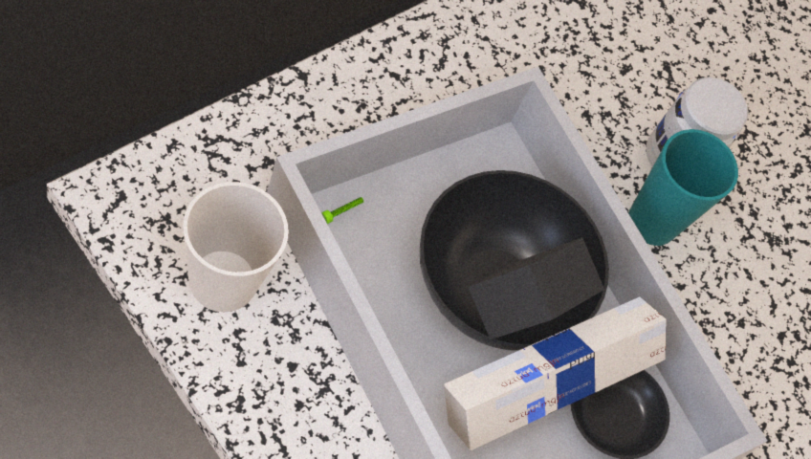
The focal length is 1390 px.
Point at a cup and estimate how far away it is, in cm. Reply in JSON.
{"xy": [694, 173], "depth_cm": 124.4}
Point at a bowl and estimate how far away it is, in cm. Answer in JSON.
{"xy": [498, 238], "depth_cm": 123.1}
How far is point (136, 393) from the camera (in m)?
1.846
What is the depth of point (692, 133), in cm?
120.4
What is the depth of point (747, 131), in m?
1.356
